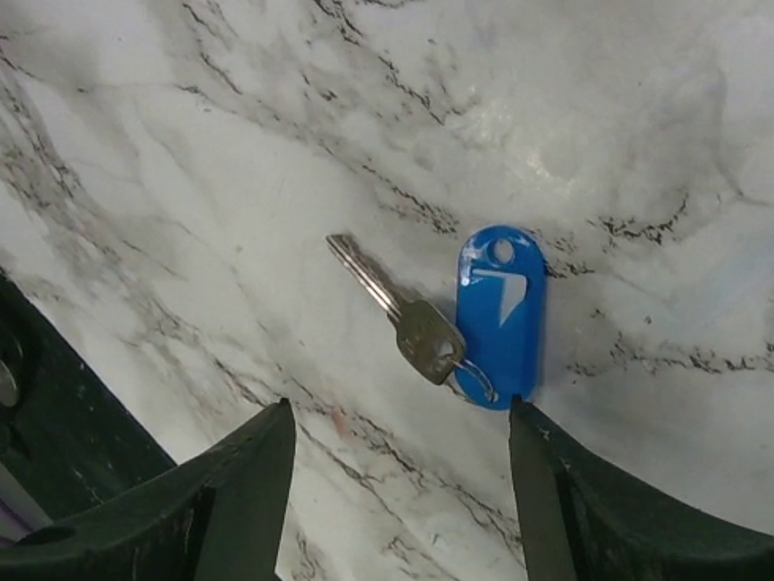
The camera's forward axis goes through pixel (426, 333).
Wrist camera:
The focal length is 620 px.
**From the gripper's fingertips, what is the position of the small key, in millimetres? Axes: x right, y down, z forward.**
7, -17, 19

**How far and in which direction is the blue oval tag from the gripper's fingertips? Give it as x, y, z in millimetres using camera axes x right, y down, z forward.**
25, -36, 5

